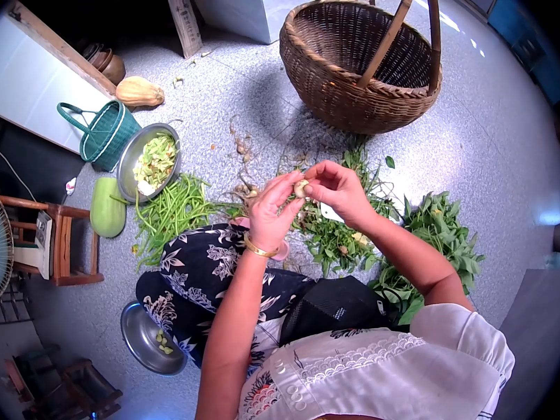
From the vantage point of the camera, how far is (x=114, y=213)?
0.67m

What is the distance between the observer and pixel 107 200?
64.1 cm

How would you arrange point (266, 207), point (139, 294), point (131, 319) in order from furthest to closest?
1. point (131, 319)
2. point (139, 294)
3. point (266, 207)

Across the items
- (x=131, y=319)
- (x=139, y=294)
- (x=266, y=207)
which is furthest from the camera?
(x=131, y=319)

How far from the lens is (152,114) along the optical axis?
32.87 inches

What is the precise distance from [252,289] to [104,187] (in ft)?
2.48

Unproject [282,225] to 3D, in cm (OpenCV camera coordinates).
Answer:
(0.4, 2.2, 31.4)

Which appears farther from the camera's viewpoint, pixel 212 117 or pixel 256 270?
pixel 212 117

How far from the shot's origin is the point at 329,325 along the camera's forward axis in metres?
0.28

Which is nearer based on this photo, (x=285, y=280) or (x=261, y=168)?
(x=285, y=280)

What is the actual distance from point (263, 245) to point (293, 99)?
2.299ft

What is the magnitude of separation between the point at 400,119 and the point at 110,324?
4.679 feet

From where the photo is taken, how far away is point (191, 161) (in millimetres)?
790

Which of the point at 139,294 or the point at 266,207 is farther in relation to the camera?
the point at 139,294

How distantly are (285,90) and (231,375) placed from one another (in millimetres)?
927

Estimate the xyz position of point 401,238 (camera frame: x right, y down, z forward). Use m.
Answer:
(0.183, 0.041, 0.284)

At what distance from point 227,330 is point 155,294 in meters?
0.17

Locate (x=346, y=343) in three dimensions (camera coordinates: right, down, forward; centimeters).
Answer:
(8.4, 16.1, 21.5)

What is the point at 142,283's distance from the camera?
339mm

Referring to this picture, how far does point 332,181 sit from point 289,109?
0.57 metres

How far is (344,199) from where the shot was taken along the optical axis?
0.952 feet

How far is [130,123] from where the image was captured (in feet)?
2.41

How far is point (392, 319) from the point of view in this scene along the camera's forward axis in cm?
30.6
